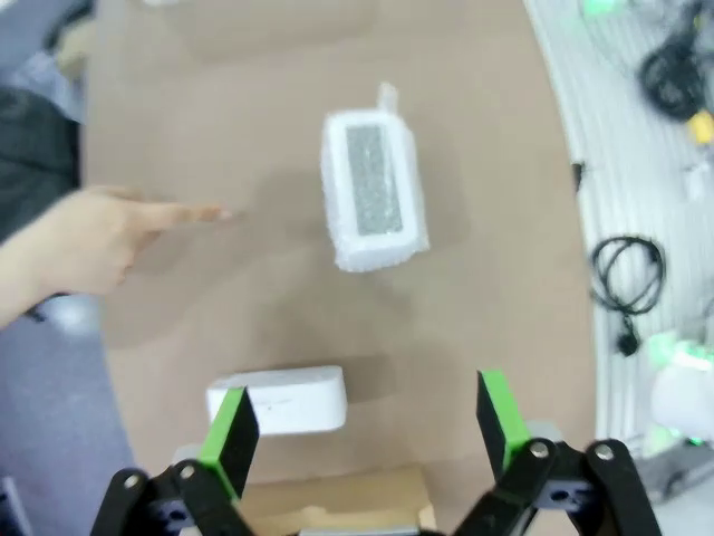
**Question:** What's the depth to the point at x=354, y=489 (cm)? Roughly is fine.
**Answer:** 40 centimetres

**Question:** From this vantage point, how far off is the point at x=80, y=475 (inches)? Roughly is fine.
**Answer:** 56 inches

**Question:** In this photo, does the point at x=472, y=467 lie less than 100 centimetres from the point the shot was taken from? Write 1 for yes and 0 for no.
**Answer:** 1

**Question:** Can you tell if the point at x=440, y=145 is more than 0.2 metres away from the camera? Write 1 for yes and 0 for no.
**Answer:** 1

